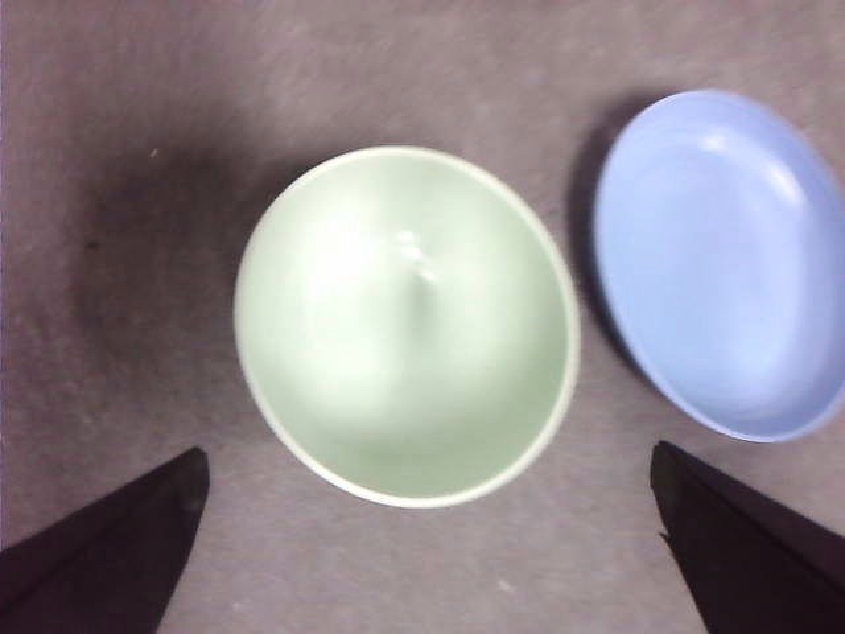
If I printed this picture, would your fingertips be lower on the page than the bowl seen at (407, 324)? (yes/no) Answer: yes
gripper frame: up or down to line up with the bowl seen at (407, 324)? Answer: down
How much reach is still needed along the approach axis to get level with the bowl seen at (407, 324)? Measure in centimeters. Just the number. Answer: 15.4
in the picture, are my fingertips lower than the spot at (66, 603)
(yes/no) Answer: no
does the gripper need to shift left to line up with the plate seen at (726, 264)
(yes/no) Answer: no
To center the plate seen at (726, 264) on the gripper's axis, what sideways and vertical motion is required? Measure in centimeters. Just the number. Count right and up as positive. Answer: [17.3, -2.4]
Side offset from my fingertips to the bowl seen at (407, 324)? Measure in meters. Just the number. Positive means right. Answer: -0.013
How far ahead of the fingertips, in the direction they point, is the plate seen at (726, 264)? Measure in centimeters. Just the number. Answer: 24.0
